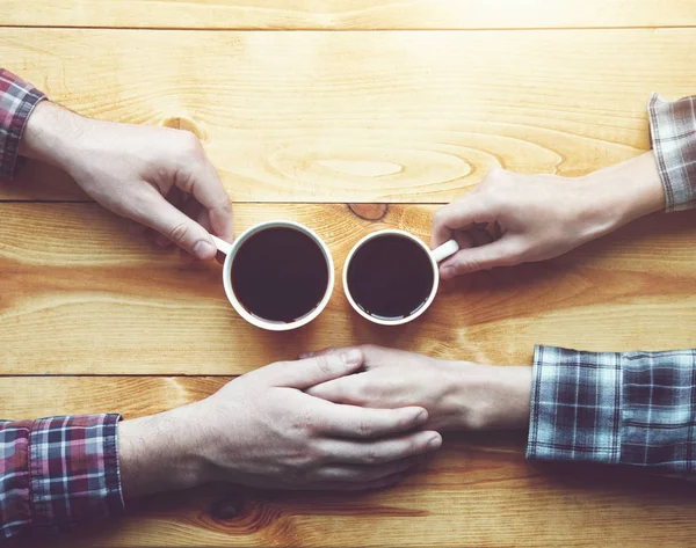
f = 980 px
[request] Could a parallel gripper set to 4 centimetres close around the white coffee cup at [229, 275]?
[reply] no
